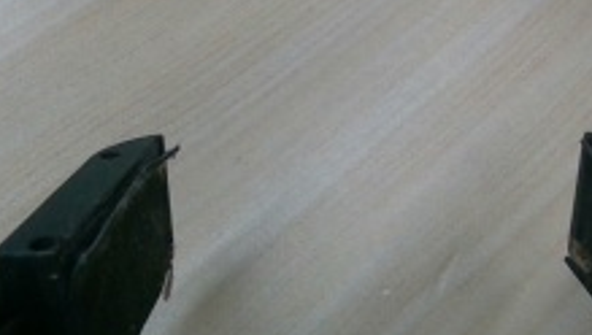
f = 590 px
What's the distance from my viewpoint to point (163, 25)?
Maybe 15.1 cm.
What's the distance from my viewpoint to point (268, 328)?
Maybe 11.8 cm.
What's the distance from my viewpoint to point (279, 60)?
Maybe 14.5 cm.
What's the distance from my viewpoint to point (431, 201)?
Maybe 12.8 cm.
